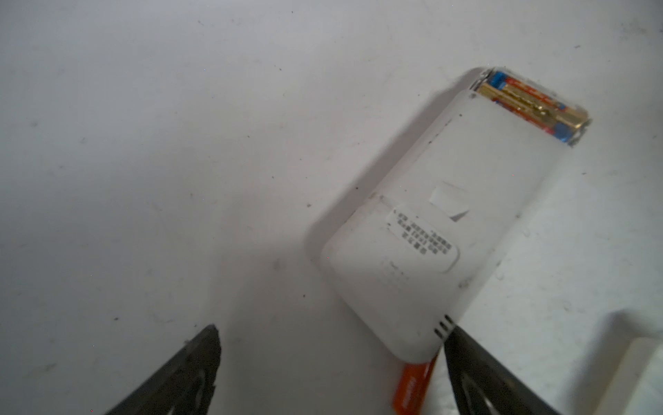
Can you estimate how far the white tabletop at (143, 143) is from the white plastic remote control at (430, 222), in centimeters?
Answer:
14.3 cm
The spot at pixel (404, 273) and the spot at pixel (317, 135): which one is nearer to the camera?
Answer:
The spot at pixel (404, 273)
Which is further into the scene, the white plastic remote control at (430, 222) or the white tabletop at (143, 143)?
Answer:
The white tabletop
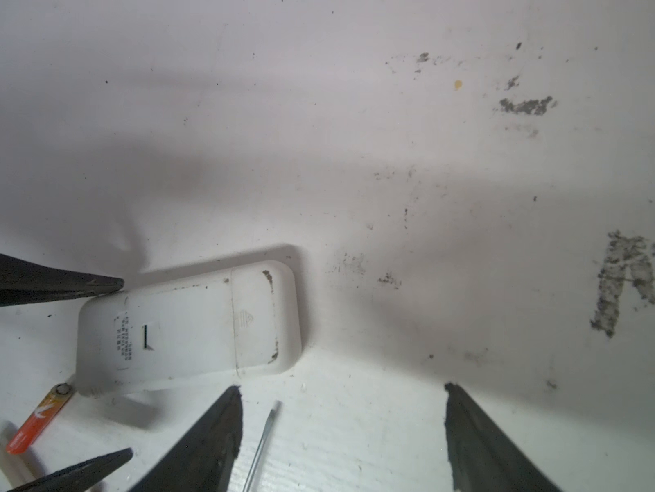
Can you estimate how far the orange battery at (38, 419) is from the white remote control at (188, 324), in centimeters?
Answer:
11.9 cm
The white remote control at (188, 324) and the orange battery at (38, 419): which one is nearer to the camera?
Answer:
The white remote control
Which is further into the scene, the spot at pixel (352, 149) or the spot at pixel (133, 21)?
Answer:
The spot at pixel (133, 21)
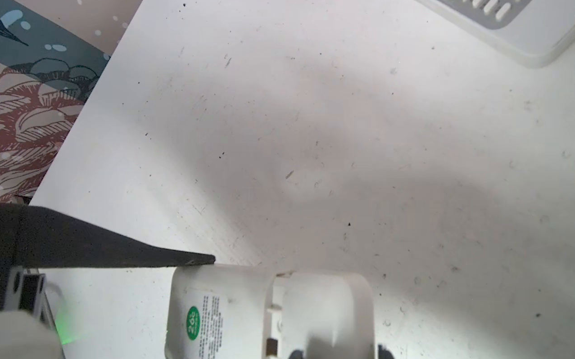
Can you estimate how far the table at (519, 207) is from the spot at pixel (338, 129), in centimeters?
Answer:
12.8 cm
The table at (519, 207) and the spot at pixel (260, 21): which one is nearer to the camera?
Answer:
The table at (519, 207)
Which is further into the scene, the spot at pixel (138, 308) or the spot at pixel (528, 341)?
Answer:
The spot at pixel (138, 308)
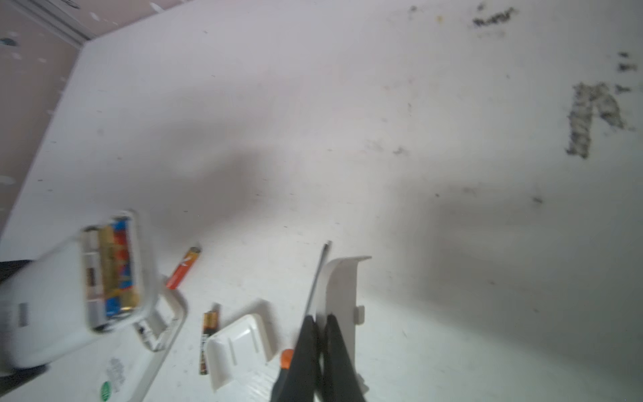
Can you estimate how far the spot at pixel (357, 92) is from the spot at pixel (179, 78), in centimeters?
Answer:
27.1 cm
The spot at pixel (231, 219) and the spot at pixel (501, 176): which one is nearer to the camera?
Answer:
The spot at pixel (501, 176)
Which is further into the scene, the spot at pixel (179, 78) or the spot at pixel (238, 103)?
Answer:
The spot at pixel (179, 78)
